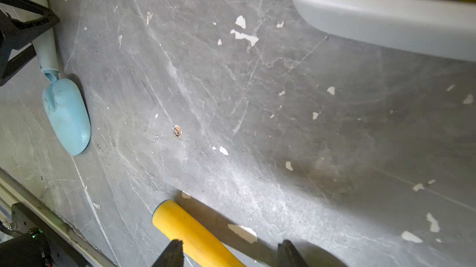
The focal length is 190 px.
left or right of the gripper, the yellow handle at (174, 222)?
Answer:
Left
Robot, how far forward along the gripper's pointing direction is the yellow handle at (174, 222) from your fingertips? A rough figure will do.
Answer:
About 2 inches
